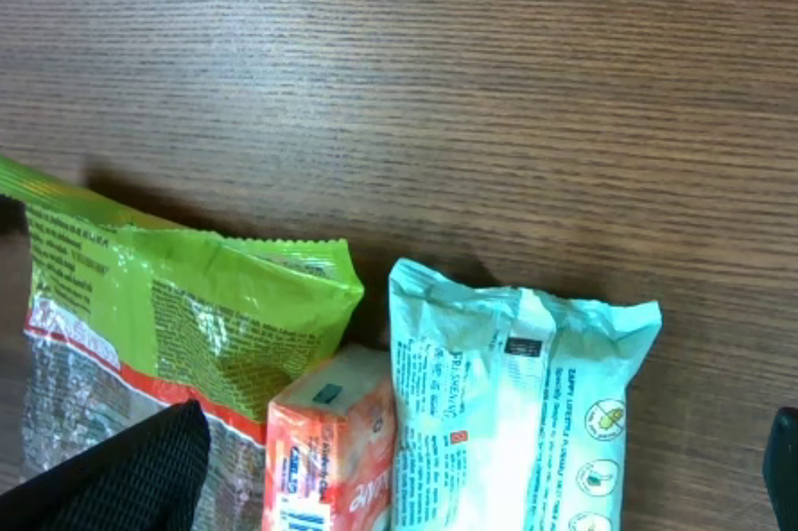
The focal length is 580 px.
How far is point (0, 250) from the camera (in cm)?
24.0
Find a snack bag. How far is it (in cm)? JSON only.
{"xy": [517, 359], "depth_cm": 16.1}
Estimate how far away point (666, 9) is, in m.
0.170
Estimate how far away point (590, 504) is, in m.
0.166
